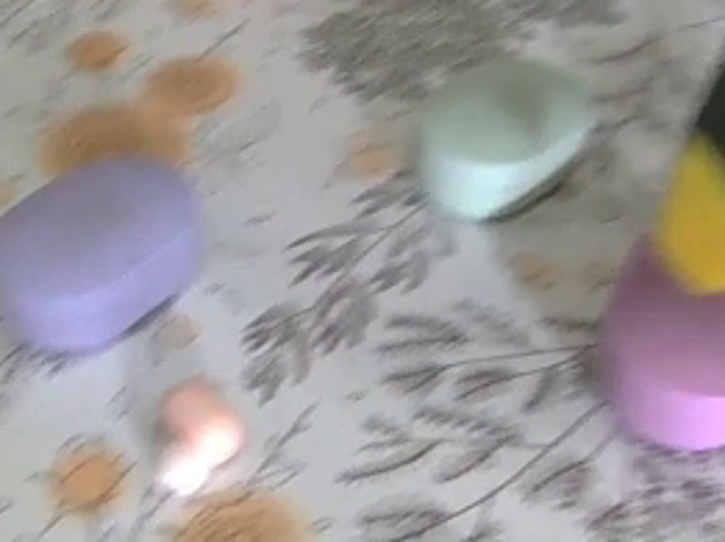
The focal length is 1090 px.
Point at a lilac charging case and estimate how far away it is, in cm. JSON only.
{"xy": [95, 248], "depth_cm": 26.6}
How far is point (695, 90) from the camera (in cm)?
36.6
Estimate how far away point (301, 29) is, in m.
0.390
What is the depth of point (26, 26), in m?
0.389
